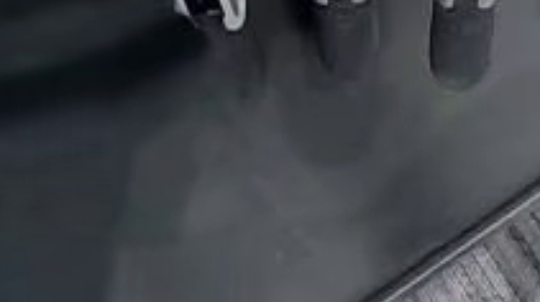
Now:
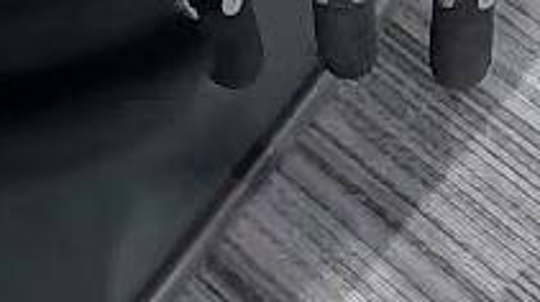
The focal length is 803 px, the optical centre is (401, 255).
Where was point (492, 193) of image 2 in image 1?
out of view
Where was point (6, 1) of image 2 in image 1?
on the gripper
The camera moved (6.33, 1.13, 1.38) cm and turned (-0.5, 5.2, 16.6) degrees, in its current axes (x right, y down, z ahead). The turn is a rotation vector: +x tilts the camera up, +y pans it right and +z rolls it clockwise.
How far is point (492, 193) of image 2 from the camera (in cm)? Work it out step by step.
Same point in image 1: out of view, so can't triangulate
Estimated depth ≈ 59.4 cm
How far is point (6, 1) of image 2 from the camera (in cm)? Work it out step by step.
Same point in image 1: it moves with the camera, so can't triangulate
Estimated depth ≈ 7.3 cm
